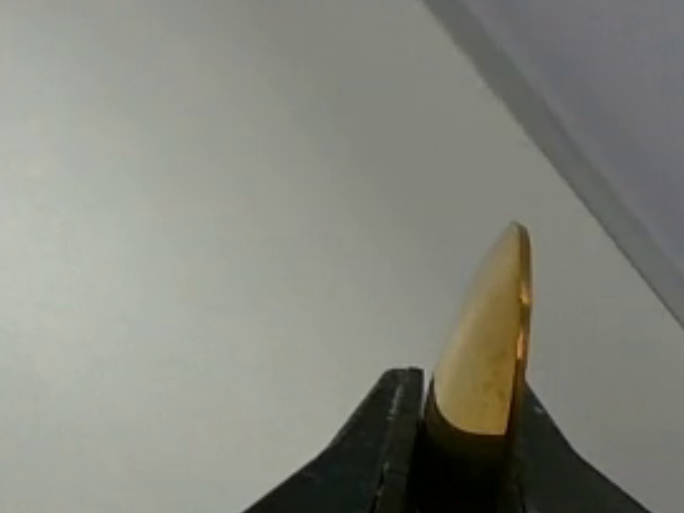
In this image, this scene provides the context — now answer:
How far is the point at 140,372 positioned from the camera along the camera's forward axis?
0.463 m

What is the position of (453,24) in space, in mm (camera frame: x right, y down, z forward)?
(67, -139, 592)

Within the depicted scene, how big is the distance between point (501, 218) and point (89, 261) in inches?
8.69

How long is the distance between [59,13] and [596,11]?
0.279 m

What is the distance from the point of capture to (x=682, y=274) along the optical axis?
584 mm

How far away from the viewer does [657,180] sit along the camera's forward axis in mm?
566

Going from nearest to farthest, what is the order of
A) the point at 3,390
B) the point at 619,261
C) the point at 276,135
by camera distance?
1. the point at 3,390
2. the point at 276,135
3. the point at 619,261

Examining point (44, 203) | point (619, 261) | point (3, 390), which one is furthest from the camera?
point (619, 261)

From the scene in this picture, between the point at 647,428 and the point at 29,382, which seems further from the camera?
the point at 647,428

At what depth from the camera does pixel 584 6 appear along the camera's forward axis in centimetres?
53.6

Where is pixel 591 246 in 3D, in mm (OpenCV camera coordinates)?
(145, -6, 566)

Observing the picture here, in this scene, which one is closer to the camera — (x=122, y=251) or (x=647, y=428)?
(x=122, y=251)

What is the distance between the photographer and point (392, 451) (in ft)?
0.357

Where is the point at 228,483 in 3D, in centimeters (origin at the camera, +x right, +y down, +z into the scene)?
(-5.0, 10.3, 45.9)

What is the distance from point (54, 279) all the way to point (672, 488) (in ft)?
1.109

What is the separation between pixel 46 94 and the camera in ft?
1.619

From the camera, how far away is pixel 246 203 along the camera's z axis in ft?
1.664

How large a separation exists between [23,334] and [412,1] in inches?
11.39

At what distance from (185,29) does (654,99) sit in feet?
0.837

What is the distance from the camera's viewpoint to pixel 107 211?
484 mm

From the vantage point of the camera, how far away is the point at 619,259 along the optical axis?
1.871 feet

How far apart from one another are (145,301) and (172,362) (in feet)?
0.103
